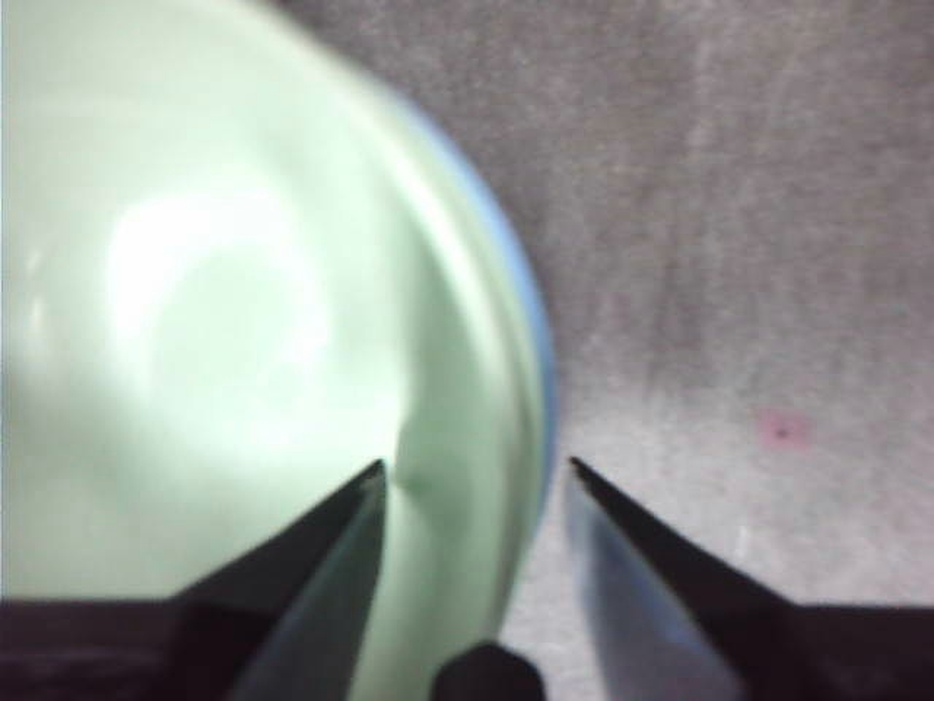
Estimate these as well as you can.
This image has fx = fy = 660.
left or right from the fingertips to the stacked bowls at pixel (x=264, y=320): Left.
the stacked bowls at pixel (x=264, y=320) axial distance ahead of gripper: 47 millimetres.
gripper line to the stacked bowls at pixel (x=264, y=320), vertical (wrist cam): Up by 17 millimetres.
